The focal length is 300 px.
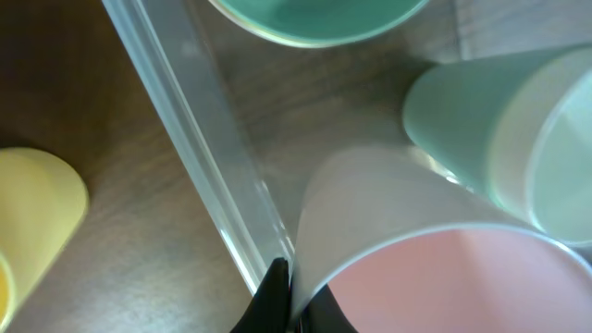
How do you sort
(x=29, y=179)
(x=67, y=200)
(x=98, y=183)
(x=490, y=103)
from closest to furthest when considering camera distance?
(x=490, y=103)
(x=29, y=179)
(x=67, y=200)
(x=98, y=183)

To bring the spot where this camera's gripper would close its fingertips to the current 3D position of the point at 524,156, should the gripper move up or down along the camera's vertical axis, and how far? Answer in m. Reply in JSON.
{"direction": "up", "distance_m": 0.037}

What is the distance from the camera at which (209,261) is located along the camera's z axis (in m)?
0.218

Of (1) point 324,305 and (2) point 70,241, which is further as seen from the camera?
(2) point 70,241

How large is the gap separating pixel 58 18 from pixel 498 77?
215 millimetres

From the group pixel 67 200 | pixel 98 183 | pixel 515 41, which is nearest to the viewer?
pixel 67 200

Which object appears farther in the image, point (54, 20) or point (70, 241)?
point (70, 241)

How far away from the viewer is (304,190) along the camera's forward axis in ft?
0.694

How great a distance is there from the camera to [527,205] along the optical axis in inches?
4.42

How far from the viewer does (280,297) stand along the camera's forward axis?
0.068m

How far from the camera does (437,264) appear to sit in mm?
124

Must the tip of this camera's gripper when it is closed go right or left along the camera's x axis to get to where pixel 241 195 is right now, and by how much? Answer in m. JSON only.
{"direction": "left", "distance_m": 0.036}

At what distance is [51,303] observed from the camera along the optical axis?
20.5 centimetres

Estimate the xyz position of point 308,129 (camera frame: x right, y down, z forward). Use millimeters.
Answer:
(7, -25, 202)

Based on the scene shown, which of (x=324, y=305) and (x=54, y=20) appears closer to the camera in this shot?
(x=324, y=305)

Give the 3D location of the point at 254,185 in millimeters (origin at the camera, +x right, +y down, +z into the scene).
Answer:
(-29, 12, 203)

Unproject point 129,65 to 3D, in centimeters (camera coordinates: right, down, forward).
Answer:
(-9.6, -5.8, 17.0)

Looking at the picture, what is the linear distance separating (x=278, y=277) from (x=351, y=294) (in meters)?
0.051

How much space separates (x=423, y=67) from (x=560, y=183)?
11.7 centimetres

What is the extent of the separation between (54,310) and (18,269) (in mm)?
121

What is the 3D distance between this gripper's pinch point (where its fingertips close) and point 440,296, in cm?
6.6

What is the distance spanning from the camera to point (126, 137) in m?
0.182

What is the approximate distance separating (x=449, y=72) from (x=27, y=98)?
23.4cm

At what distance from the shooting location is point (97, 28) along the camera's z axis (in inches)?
6.37

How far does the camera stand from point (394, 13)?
0.124m

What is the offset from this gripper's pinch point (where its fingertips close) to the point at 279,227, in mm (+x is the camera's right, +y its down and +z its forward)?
(-12, 9, 120)

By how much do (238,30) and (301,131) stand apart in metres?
0.073
